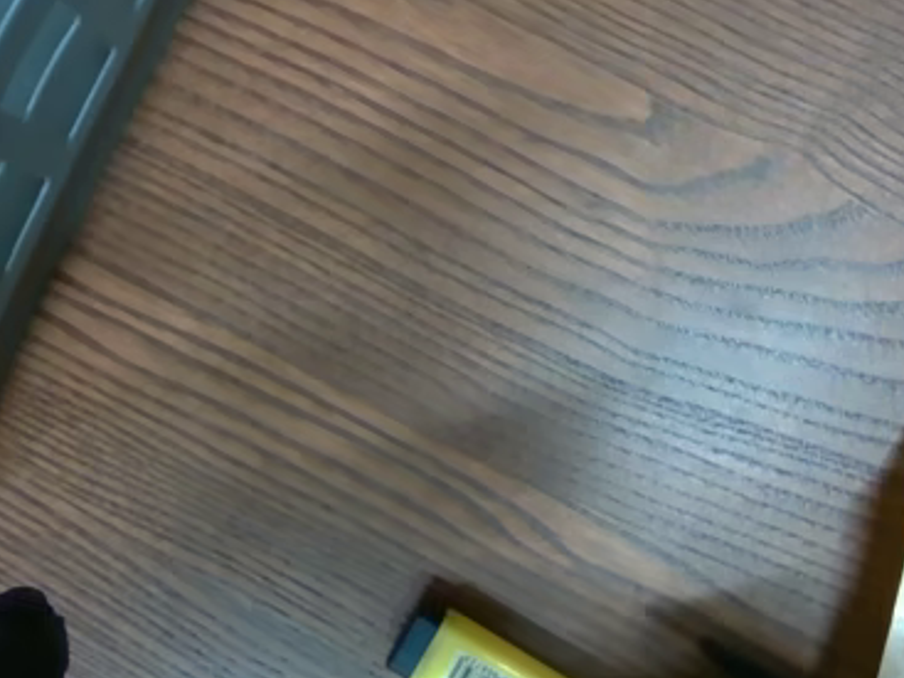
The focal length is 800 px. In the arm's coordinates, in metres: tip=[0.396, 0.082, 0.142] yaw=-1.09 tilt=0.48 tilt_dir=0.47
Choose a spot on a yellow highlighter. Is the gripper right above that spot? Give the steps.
Yellow highlighter: pixel (469, 671)
Going straight down, the gripper lands at: (484, 474)
Offset right in the picture ~ -0.004 m
Offset up in the picture ~ -0.055 m
Picture right, in the arm's axes = (cos(yaw), sin(yaw)) = (cos(-1.09), sin(-1.09)) = (0.462, -0.887)
Picture up, in the arm's axes = (-sin(yaw), cos(yaw)) = (0.887, 0.462)
Move = offset right * picture right + offset up * picture up = -0.004 * (0.462, -0.887) + (-0.055) * (0.887, 0.462) = (-0.051, -0.022) m
New position = tip + move = (0.396, 0.082) + (-0.051, -0.022) = (0.345, 0.060) m
Distance to move = sqrt((-0.051)**2 + (-0.022)**2) = 0.056 m
Lined up (within 0.02 m)? 0.056 >= 0.02, so no
